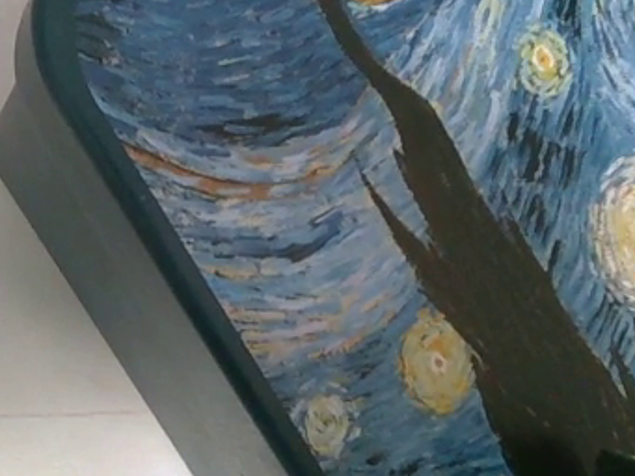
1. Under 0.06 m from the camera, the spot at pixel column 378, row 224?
Nope.
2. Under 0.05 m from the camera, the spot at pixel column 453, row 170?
Nope.
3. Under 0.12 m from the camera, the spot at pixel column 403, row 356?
Yep.
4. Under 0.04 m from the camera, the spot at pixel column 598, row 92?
Nope.
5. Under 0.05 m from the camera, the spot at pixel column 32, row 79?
Nope.
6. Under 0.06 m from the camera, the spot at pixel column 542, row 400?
Nope.
